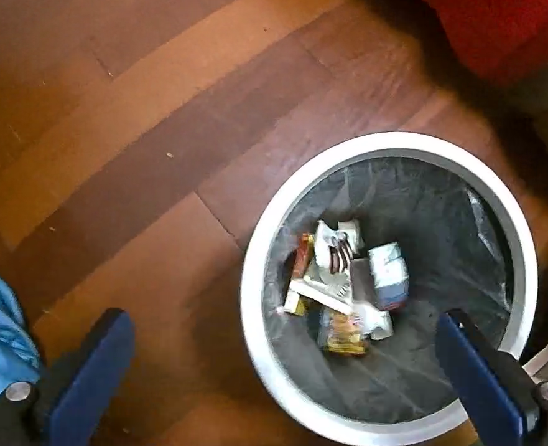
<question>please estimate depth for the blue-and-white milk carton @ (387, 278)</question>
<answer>40.0 centimeters</answer>
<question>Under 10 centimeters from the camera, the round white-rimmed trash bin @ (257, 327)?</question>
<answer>no</answer>
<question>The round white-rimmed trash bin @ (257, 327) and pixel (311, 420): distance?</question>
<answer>8.2 centimeters</answer>
